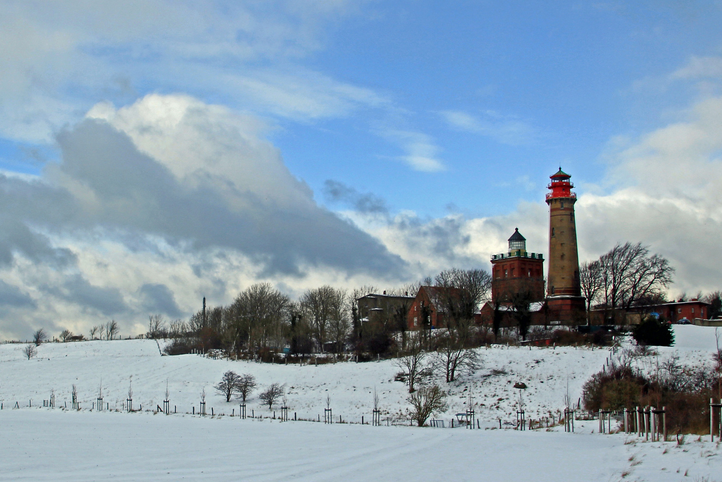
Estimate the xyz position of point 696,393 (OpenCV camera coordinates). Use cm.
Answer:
(2185, 992, 4181)

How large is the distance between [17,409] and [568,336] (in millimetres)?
54002

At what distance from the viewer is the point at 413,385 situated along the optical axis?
5778cm

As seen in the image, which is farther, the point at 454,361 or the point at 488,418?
the point at 454,361

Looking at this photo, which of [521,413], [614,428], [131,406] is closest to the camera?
[614,428]

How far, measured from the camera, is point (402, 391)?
57.9 m

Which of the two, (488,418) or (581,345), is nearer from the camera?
(488,418)

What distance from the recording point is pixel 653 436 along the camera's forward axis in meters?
27.9

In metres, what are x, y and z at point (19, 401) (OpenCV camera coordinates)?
(-34.14, 15.98, 63.22)

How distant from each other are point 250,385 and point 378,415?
49.6ft

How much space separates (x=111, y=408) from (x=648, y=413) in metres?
47.1

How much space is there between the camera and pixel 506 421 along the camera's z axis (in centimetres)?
4717

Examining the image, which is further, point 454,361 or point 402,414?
point 454,361

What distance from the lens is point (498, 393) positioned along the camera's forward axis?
54748mm

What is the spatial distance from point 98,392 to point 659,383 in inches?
2103

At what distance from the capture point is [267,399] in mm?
56385

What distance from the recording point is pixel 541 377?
5691 cm

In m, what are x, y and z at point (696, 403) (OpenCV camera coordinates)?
(18.95, 9.14, 36.21)

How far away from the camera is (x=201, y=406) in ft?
186

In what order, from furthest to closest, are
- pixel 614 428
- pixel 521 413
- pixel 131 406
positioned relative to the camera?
pixel 131 406, pixel 521 413, pixel 614 428

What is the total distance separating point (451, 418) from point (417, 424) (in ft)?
15.4

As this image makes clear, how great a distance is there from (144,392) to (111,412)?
11213mm

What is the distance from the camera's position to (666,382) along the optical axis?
156 ft
